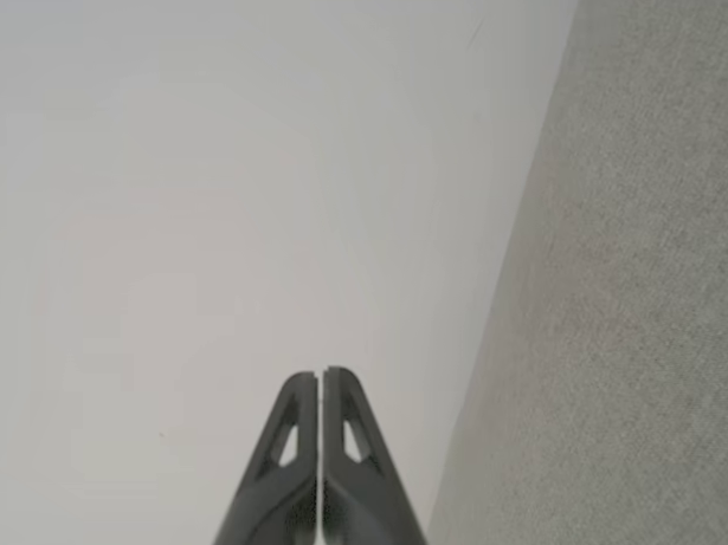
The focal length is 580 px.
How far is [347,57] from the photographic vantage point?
530mm

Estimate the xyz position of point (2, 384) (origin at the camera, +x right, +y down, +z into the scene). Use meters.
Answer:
(-0.412, 0.129, 0.628)

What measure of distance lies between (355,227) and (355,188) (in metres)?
0.04

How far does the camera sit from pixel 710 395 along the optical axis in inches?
8.02

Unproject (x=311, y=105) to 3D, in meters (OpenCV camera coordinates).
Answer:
(-0.048, -0.155, 0.546)

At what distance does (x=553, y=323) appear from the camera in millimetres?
333

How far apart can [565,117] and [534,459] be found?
0.20 meters

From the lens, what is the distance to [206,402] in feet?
2.21

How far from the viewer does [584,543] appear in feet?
0.91

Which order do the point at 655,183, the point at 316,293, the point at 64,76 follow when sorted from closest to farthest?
the point at 655,183 < the point at 64,76 < the point at 316,293

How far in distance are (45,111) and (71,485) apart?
46.8 cm

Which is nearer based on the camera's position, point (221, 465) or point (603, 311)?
point (603, 311)

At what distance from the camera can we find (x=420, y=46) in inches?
21.01

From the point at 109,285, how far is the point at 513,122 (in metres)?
0.44

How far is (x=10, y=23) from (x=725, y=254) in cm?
54.8

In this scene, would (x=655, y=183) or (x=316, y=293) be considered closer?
(x=655, y=183)

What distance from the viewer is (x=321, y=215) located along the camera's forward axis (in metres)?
0.59

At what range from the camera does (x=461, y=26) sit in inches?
20.78

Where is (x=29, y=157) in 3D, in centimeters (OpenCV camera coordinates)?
(-31.7, -11.0, 52.9)

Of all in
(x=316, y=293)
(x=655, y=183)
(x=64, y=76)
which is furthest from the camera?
(x=316, y=293)

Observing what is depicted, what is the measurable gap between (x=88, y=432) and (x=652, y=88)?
0.67 metres

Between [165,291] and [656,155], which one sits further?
[165,291]

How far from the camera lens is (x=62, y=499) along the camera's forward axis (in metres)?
0.71
